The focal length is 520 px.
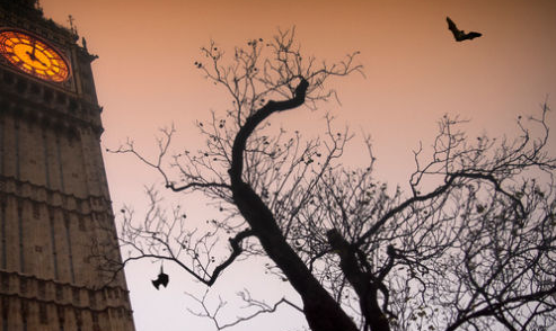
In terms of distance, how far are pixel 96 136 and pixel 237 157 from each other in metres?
35.4

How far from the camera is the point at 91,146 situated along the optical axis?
3868cm

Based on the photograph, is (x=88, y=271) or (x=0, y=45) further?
(x=0, y=45)

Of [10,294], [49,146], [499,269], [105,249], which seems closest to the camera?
[499,269]

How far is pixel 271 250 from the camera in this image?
699cm

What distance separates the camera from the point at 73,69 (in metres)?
43.2

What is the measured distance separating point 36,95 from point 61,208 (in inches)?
424

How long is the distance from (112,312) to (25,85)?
19.4 m

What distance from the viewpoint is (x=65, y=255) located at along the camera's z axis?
30.1 m

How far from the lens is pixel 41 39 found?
43.0m

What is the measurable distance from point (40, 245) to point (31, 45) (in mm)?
20036

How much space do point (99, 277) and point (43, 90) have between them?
54.5ft

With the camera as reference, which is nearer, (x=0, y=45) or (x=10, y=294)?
(x=10, y=294)

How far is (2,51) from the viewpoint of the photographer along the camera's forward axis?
39.4 m

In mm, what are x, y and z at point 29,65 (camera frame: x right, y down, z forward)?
(-19243, -7740, 39987)

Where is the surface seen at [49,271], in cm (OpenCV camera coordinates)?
(-1263, 589, 2851)

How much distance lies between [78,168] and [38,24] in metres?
15.8

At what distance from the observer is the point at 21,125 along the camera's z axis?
36.3 meters

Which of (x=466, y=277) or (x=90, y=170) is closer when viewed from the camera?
(x=466, y=277)

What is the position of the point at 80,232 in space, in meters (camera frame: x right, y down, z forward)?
(-12.25, 4.17, 32.12)

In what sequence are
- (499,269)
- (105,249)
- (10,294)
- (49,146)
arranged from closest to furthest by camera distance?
(499,269), (10,294), (105,249), (49,146)

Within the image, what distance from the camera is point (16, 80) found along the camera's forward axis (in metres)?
37.8

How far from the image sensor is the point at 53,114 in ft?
126
